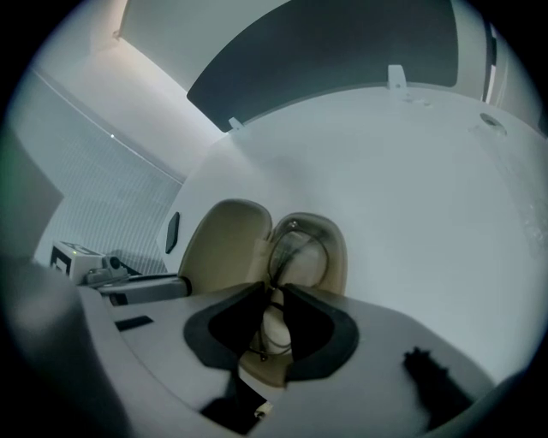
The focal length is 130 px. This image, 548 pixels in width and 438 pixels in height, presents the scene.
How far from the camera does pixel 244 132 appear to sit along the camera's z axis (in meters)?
0.409

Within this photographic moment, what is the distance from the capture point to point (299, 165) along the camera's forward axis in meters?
0.192

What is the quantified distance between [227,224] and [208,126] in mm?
853

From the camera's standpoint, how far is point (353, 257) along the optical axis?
0.349 ft

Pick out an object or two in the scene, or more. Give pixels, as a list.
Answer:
- case (339,257)

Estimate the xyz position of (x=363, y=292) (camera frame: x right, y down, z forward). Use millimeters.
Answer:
(76, 63, 90)

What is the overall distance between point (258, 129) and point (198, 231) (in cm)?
36.7

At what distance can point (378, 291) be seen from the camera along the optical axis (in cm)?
8.3

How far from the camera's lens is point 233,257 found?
5.07 inches

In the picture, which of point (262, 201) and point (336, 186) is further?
point (262, 201)

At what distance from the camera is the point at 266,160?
0.809ft

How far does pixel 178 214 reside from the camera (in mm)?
408

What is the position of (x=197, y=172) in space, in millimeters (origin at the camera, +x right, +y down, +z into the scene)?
(-352, -210, 517)

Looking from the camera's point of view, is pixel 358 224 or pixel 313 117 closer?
pixel 358 224

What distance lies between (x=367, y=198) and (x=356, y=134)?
0.383ft

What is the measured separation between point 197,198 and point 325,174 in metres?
0.377

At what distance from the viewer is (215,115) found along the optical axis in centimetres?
41.6

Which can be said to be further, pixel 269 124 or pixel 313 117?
pixel 269 124
